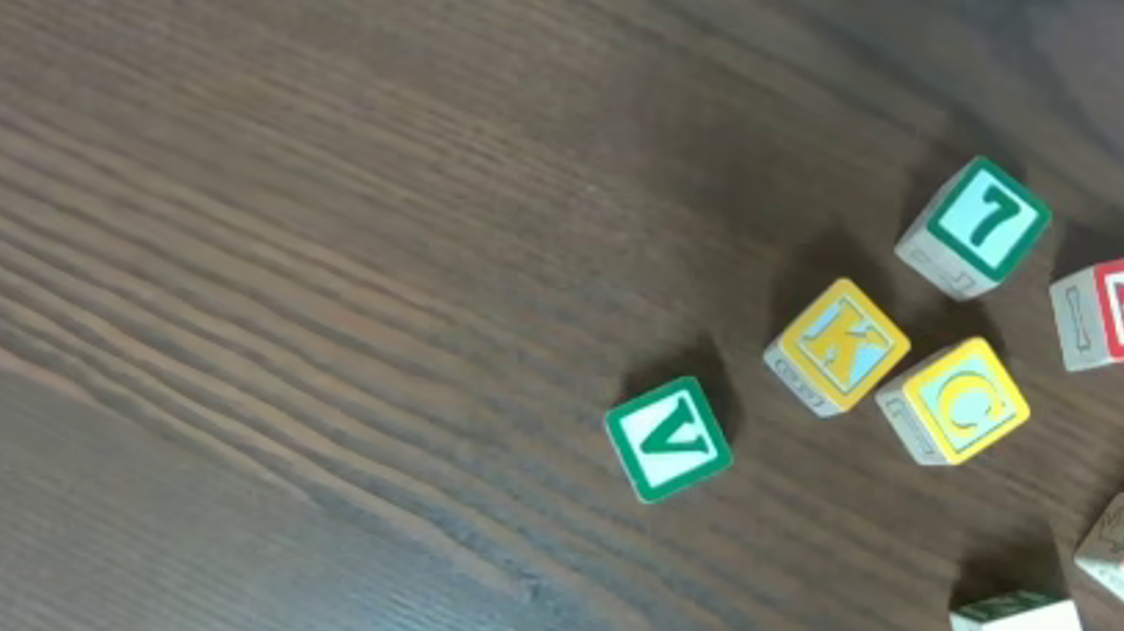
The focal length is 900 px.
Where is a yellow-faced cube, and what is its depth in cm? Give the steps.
Pixel: (953, 405)
Edges: (900, 438), (1005, 372)
Span in the image = √((1005 - 900)² + (438 - 372)²) = 124 px
True span ≈ 3.8 cm
Distance = focal length · true span / span in the image = 900 · 3.8 / 124 = 27.6 cm
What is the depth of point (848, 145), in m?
0.306
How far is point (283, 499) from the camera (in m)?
0.298
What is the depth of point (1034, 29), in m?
0.308
